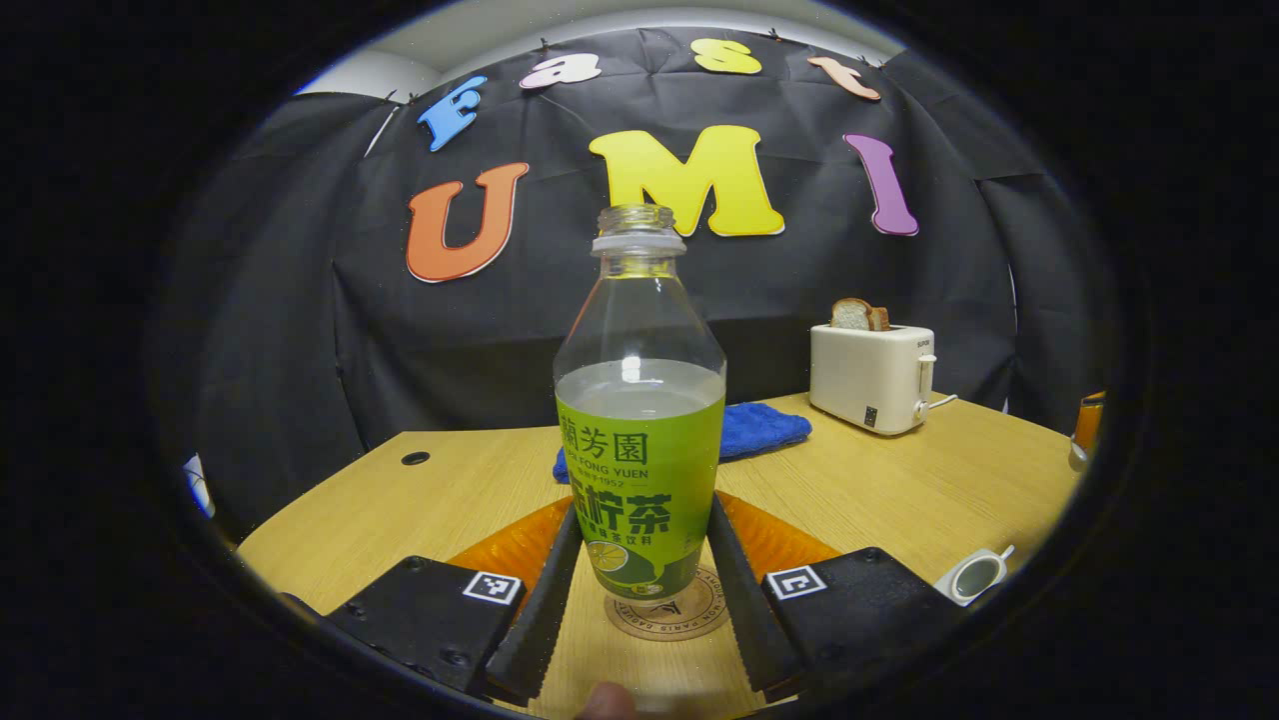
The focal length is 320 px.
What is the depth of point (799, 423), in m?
0.36
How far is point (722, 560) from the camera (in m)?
0.09
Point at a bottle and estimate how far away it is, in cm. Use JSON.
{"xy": [641, 368], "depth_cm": 9.0}
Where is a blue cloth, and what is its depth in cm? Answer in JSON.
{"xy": [761, 428], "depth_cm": 36.9}
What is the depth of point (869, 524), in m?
0.18
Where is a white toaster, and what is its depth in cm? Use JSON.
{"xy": [872, 366], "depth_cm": 31.6}
